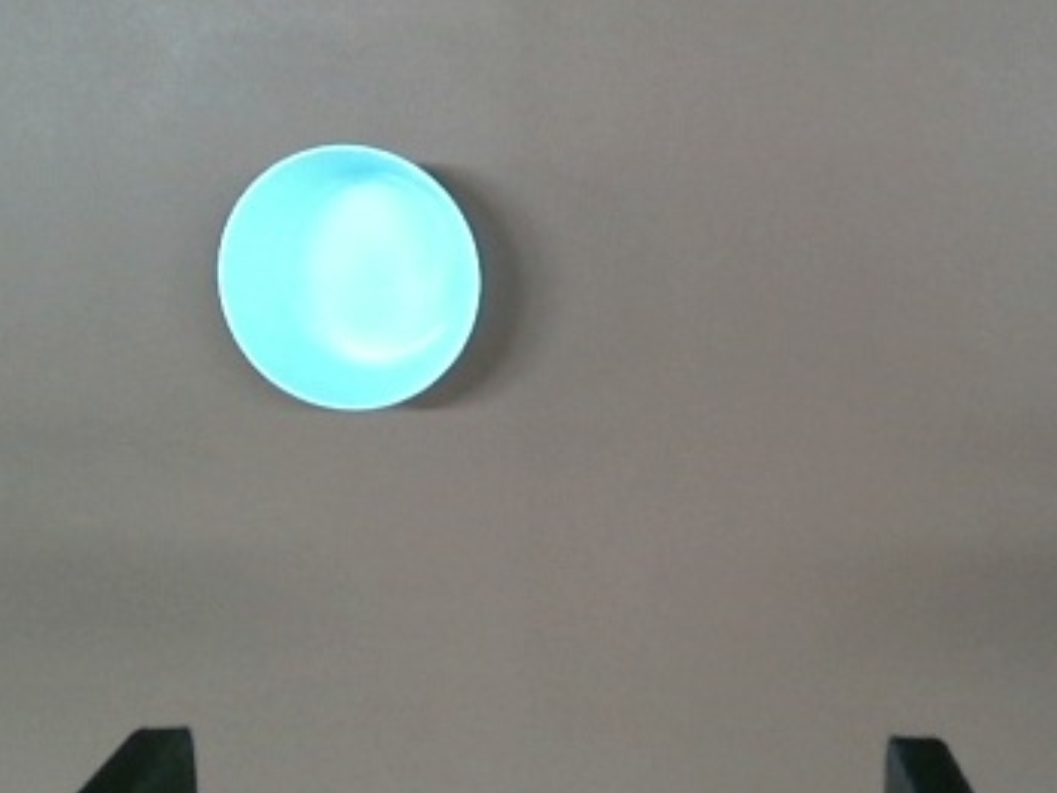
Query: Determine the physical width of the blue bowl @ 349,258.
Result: roughly 11.8 cm
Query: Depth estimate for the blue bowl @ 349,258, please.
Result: roughly 56.2 cm
